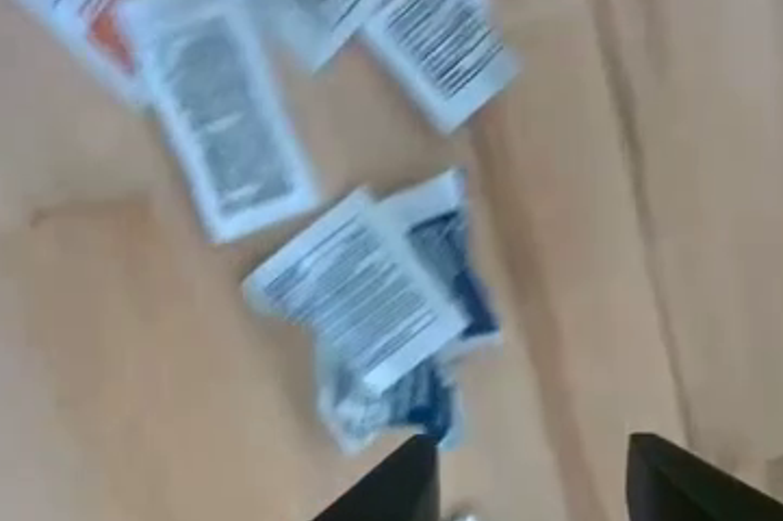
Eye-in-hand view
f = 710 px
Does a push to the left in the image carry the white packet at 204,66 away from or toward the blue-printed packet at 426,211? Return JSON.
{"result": "away from"}
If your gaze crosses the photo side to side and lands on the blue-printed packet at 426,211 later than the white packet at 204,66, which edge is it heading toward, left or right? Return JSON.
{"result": "right"}
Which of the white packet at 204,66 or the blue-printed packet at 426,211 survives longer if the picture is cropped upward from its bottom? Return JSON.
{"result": "the white packet"}
